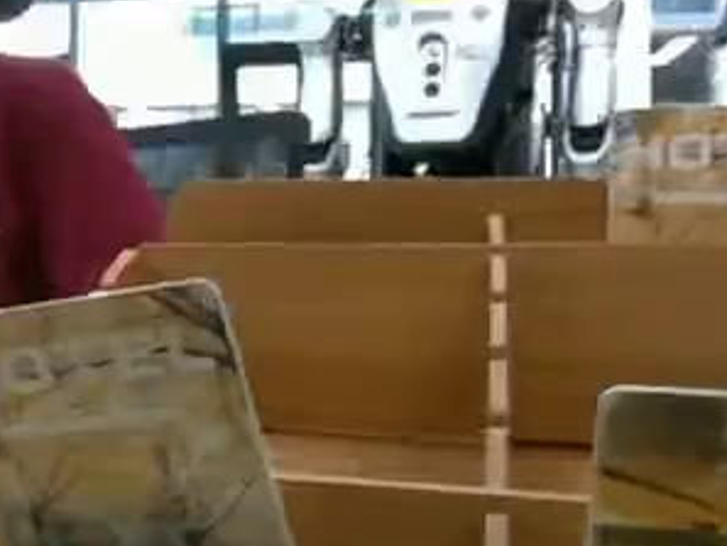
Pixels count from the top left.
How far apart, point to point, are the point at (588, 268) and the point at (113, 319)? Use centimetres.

That's roughly 13.9 cm.

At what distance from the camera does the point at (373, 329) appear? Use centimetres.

Looks like 26.9 cm.

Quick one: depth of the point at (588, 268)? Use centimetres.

The depth is 26.4 cm.

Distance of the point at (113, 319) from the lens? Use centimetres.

Estimated at 15.8 cm.

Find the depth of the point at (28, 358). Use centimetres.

About 16.2 cm from the camera.

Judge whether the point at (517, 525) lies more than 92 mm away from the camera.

yep

